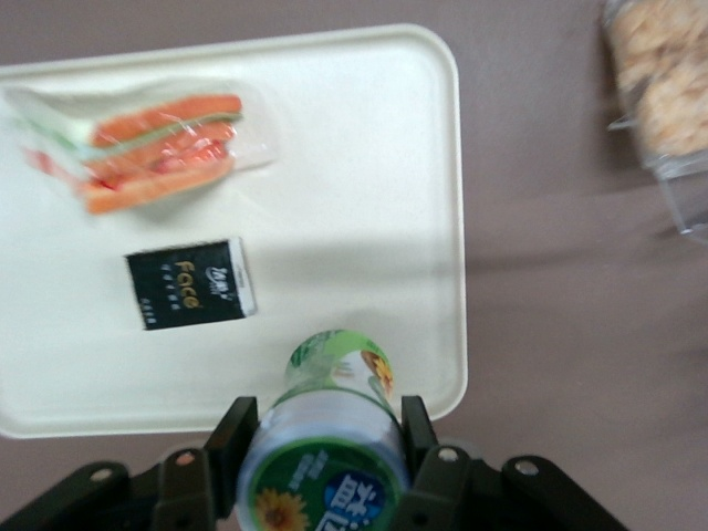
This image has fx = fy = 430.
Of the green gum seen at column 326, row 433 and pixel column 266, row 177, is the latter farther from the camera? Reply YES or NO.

YES

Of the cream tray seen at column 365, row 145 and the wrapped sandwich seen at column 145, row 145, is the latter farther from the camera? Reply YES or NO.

NO

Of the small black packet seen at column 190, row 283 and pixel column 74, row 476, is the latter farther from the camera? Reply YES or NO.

NO

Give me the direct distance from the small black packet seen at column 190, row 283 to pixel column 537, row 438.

27.9 centimetres

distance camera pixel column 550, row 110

27.2 centimetres

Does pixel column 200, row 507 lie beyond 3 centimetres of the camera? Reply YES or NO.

YES

